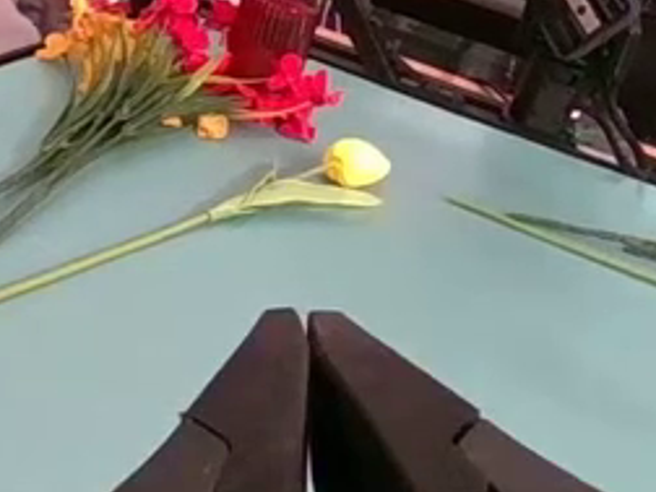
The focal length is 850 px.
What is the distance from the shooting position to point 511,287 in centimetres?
49.7

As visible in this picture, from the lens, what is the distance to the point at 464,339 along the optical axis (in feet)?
1.426

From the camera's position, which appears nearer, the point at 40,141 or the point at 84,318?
the point at 84,318

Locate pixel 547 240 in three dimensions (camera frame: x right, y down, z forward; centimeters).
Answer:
(14.0, -0.4, 56.7)

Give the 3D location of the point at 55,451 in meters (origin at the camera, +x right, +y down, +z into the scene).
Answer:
(-0.095, 0.071, 0.288)

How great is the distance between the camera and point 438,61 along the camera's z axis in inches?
32.10

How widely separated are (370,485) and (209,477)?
0.018m

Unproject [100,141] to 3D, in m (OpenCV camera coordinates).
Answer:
(-0.138, -0.063, 0.496)

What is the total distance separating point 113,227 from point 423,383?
0.359 meters

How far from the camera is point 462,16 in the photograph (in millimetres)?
1084

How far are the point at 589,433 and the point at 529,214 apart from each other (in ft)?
0.742

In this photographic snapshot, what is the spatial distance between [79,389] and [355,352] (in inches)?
9.84

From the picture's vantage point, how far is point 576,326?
1.580 feet

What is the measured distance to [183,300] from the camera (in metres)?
0.388

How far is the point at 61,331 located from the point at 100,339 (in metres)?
0.016

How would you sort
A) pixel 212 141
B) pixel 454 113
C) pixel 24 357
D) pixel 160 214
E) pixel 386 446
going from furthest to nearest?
1. pixel 454 113
2. pixel 212 141
3. pixel 160 214
4. pixel 24 357
5. pixel 386 446

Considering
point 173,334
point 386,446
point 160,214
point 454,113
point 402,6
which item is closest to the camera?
point 386,446

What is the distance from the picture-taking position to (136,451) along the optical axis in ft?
0.985

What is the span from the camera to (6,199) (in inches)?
16.28

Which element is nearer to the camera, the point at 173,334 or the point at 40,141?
the point at 173,334

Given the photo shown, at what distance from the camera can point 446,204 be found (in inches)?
22.37

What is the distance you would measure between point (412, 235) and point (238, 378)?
43.6 centimetres

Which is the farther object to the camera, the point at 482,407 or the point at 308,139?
the point at 308,139
